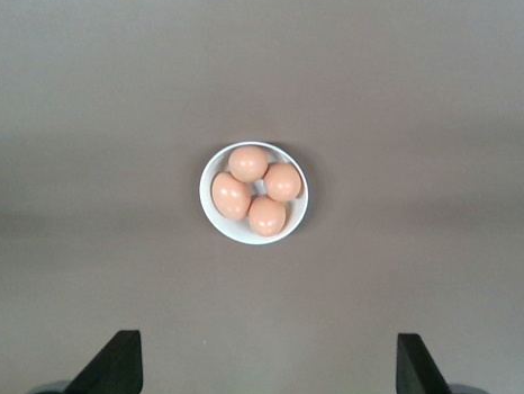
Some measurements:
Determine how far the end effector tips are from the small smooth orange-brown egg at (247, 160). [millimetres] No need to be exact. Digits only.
311
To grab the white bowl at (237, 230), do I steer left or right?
left
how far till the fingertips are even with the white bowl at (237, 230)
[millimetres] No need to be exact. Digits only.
338
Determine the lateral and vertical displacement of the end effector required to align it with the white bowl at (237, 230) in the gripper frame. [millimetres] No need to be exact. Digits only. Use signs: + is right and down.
[-60, 33]
